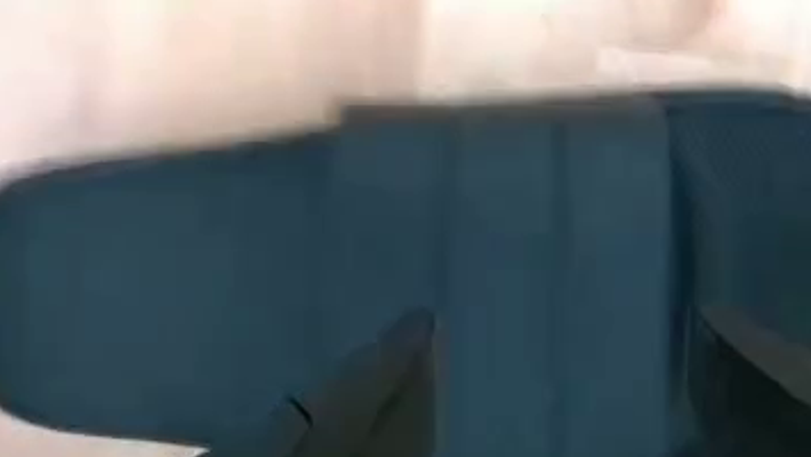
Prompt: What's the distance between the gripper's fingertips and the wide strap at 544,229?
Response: 1.7 in

